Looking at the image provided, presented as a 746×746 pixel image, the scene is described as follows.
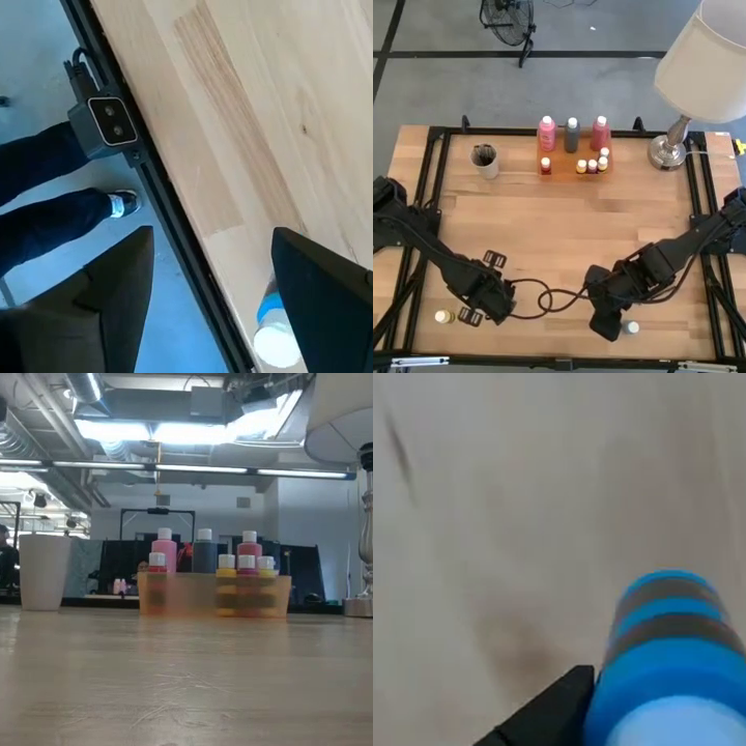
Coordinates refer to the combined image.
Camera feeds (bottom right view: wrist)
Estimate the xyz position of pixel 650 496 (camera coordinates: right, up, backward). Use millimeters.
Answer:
(31, 21, -177)

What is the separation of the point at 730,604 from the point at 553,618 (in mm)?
65

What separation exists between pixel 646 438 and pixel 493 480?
5.4 cm

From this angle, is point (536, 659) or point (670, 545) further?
point (536, 659)

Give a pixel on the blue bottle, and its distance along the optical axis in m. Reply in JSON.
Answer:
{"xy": [683, 738], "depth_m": 0.067}

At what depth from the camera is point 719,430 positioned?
0.168m

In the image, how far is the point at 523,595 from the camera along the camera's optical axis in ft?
0.637

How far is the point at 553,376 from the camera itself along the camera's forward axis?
0.566 ft

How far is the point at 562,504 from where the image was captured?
183 millimetres

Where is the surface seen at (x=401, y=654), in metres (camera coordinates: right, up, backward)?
(-0.061, -0.037, -0.209)

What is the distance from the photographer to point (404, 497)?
192 mm

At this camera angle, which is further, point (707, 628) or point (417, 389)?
point (417, 389)

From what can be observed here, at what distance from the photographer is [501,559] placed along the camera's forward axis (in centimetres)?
19.2

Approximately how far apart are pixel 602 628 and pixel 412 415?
9.8cm

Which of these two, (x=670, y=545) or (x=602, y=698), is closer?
(x=602, y=698)

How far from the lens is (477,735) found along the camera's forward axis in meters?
0.214

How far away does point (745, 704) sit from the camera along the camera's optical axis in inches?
3.02

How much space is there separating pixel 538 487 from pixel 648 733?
12.4 cm
